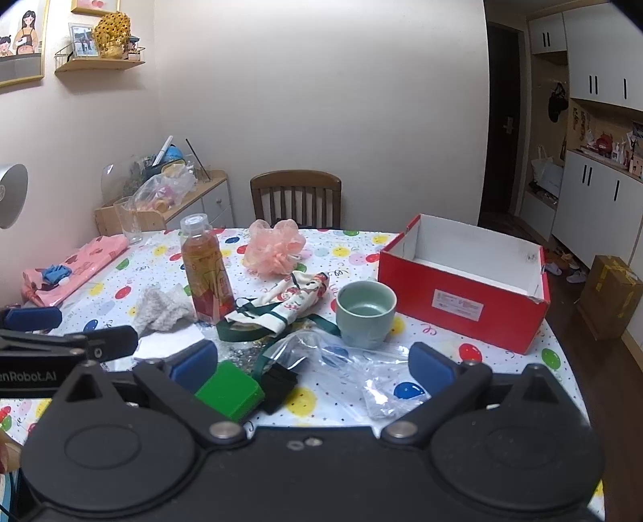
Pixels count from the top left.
Operator: To push the bottle at (213, 298) closer to the cup, which way in the camera image should the gripper shove it, right or left?
Robot: right
Operator: In a largest-first ranking, would it be wrong to place the cup behind the red box at (478, 283)?
Robot: no
Operator: If a tool must reach the cup from the side facing the bottle at (213, 298), is that right or left, from the camera's view?
Robot: left
Operator: Does the cup need a bigger clear spot on the shelf than the red box at (478, 283) before the robot sets it down?
Robot: no
Operator: Nudging the red box at (478, 283) so it sits further from the image's vertical centre line means moving it which way, left or right?
Robot: right
